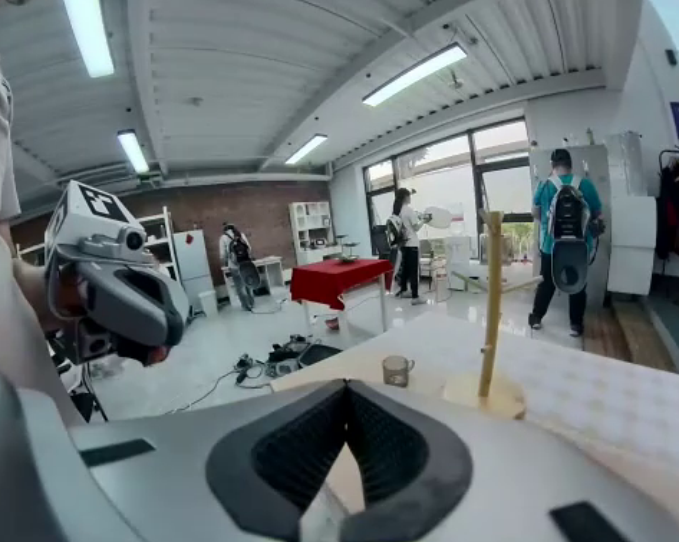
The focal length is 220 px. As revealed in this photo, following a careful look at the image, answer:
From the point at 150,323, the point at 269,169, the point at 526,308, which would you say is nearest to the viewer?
the point at 150,323

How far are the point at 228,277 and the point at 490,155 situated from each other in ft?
16.815

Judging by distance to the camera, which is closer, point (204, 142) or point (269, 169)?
point (204, 142)

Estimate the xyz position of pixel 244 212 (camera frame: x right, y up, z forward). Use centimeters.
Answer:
(-205.6, 126.4, 448.5)

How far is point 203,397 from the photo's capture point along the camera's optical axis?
1442 mm

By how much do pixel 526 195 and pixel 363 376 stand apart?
367.1 centimetres

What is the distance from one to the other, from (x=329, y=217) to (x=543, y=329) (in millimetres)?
4926

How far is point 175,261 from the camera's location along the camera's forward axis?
11.046ft

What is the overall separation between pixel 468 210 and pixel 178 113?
14.582ft

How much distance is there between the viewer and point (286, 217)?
4992 mm

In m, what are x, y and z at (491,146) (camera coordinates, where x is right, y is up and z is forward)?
(2.399, 2.016, 2.766)

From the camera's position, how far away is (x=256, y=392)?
4.898ft

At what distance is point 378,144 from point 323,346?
403.5cm

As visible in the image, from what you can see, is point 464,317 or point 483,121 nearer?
point 464,317

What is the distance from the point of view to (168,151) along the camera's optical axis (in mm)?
2797

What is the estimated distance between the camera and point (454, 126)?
289.0 cm

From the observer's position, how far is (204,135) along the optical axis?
8.989 feet

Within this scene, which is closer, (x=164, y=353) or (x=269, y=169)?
(x=164, y=353)

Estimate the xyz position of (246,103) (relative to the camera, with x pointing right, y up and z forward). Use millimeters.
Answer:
(-1203, 2127, 2292)

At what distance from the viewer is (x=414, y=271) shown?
2853mm

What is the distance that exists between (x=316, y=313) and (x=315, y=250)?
231.3 cm

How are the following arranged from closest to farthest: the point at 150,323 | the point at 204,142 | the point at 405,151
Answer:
the point at 150,323 < the point at 204,142 < the point at 405,151

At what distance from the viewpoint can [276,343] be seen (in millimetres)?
2277
